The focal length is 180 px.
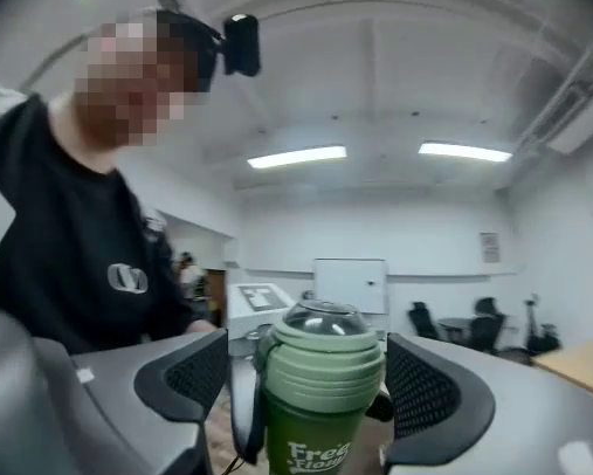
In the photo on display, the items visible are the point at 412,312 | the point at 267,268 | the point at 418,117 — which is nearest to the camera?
the point at 418,117

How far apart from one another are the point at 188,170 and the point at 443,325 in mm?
4855

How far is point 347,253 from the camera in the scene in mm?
3113

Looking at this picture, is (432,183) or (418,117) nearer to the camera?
(418,117)

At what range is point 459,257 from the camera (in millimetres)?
2422

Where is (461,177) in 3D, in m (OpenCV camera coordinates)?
(3.083, -1.195, 2.497)

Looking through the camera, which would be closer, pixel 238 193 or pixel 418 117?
pixel 418 117

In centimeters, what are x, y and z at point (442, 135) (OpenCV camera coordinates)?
(213.6, -156.1, 195.5)

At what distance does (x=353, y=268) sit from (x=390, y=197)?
60.59 inches

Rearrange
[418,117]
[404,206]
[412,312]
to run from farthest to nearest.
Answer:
[404,206]
[412,312]
[418,117]

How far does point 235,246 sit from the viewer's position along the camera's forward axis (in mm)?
3777

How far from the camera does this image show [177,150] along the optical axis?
2.49 metres

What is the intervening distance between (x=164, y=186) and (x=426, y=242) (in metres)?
4.42

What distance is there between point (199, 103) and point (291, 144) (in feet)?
4.93

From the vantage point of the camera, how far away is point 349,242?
314.8 centimetres

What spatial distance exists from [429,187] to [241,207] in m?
4.01

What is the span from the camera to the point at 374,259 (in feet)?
9.26

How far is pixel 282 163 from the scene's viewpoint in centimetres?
230.5

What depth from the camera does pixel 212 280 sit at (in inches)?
153.35

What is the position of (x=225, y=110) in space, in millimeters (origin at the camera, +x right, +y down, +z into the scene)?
(-1007, -1793, 2124)

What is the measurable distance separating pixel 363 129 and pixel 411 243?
6.748 ft

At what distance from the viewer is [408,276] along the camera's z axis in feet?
8.86

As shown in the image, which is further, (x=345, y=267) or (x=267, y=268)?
(x=267, y=268)
